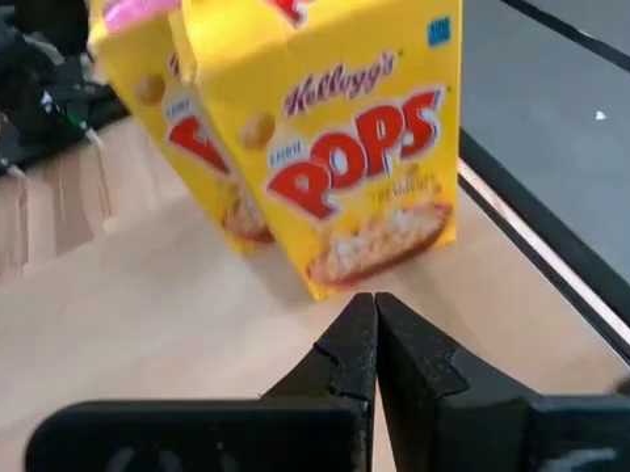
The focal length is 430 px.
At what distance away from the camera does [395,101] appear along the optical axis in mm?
130

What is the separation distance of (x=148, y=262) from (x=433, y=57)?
183 mm

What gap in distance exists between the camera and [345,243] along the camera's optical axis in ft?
0.56

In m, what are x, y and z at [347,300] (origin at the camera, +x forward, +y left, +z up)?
(0.194, -0.015, -0.030)

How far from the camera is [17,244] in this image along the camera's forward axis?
1.640ft

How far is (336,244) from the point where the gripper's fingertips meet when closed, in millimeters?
62

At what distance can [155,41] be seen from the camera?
0.439 ft

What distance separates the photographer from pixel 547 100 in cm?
157.9

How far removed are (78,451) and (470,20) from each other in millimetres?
2343

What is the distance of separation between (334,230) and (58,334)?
16.3cm

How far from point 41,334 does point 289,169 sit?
0.18m

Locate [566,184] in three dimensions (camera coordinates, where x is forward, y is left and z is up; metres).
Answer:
(1.348, -0.822, 0.169)

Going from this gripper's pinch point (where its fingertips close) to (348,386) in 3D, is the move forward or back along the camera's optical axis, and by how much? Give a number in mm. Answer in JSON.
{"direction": "back", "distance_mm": 48}

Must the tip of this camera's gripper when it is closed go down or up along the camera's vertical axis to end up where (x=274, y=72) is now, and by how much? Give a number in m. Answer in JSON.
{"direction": "up", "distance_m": 0.061}

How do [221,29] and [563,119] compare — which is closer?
[221,29]

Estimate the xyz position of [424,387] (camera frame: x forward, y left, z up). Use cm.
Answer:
(6.3, -1.6, -2.3)

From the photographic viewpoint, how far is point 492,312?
176 millimetres

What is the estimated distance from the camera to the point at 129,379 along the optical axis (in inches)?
7.86

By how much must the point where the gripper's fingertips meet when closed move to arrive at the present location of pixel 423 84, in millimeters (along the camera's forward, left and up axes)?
(21, -18, 65)

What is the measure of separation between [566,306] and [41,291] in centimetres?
26.8

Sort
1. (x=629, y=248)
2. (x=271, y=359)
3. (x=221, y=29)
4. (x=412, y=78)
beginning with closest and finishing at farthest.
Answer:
1. (x=221, y=29)
2. (x=412, y=78)
3. (x=271, y=359)
4. (x=629, y=248)

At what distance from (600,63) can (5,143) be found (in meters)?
1.94

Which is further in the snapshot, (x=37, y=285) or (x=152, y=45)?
(x=37, y=285)

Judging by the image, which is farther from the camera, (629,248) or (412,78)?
(629,248)

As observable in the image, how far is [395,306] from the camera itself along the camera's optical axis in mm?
95

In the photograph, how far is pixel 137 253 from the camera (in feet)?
0.80

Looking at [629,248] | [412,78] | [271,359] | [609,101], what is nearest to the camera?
[412,78]
